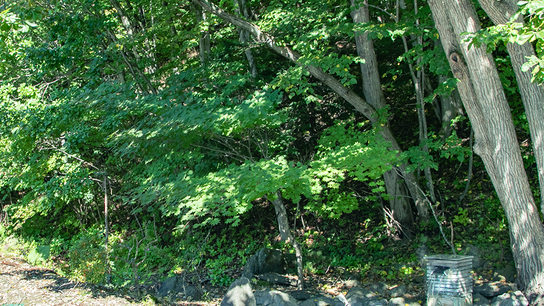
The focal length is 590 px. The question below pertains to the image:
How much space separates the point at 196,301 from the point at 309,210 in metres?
3.52

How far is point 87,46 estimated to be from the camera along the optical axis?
11173 millimetres

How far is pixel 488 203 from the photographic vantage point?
11800mm

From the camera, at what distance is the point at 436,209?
1197 centimetres

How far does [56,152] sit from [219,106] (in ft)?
13.5

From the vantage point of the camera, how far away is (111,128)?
33.3 feet

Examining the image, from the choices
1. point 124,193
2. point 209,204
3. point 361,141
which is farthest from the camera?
point 124,193

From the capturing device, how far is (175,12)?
1227 cm

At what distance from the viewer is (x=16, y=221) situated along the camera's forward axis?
1528 centimetres

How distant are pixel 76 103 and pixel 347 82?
4.89 metres

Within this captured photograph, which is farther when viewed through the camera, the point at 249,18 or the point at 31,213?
the point at 31,213

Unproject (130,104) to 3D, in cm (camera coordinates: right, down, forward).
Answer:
(-241, -82, 977)

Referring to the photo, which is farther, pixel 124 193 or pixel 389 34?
pixel 124 193

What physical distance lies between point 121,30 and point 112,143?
419 centimetres

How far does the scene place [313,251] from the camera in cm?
1197

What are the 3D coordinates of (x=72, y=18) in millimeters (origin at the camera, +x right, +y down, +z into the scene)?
(-3791, -2574, 10737)

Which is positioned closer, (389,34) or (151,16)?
(389,34)

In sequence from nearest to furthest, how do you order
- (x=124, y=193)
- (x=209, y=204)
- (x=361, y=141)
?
(x=209, y=204), (x=361, y=141), (x=124, y=193)

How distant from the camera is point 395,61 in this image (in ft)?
41.2

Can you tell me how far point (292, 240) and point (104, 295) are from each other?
476cm

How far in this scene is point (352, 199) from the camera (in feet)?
34.2

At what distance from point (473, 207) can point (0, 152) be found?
9425mm

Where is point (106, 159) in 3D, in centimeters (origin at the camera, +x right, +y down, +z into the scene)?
(-345, 13, 1190)
